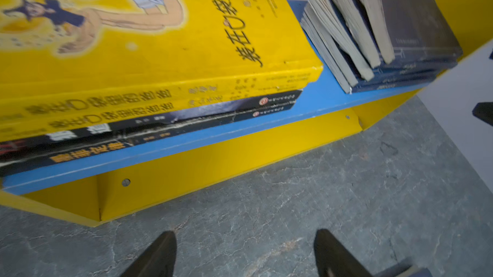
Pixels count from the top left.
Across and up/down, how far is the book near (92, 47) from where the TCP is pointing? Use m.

0.075 to the left, then 0.084 up

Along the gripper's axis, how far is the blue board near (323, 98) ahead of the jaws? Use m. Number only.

0.142

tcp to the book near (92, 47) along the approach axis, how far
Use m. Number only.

0.042

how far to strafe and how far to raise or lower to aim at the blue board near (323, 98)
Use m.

0.094 to the right, then 0.031 up

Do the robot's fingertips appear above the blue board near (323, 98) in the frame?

no

